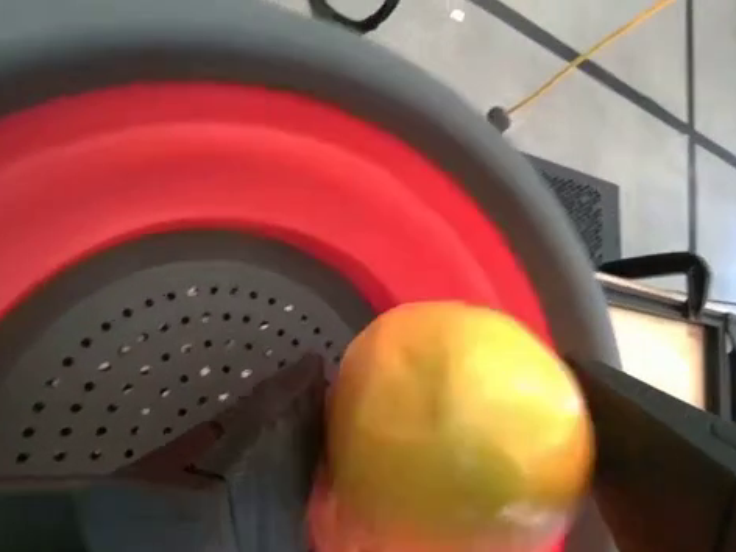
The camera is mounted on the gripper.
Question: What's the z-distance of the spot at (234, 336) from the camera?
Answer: 16.8 centimetres

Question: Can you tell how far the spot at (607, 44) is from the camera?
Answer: 209.7 centimetres

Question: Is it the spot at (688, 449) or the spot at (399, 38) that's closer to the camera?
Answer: the spot at (688, 449)

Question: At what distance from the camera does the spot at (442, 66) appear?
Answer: 157.5 centimetres

